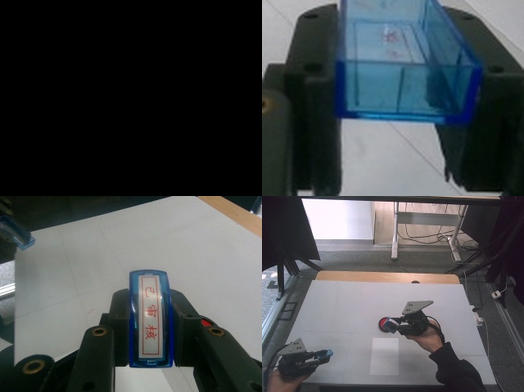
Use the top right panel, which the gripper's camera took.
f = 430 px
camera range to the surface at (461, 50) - 3.5 in
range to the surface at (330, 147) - 3.4 in
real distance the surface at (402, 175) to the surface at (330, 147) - 4.4 in
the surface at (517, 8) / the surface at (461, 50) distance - 7.6 in
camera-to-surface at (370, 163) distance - 7.5 in
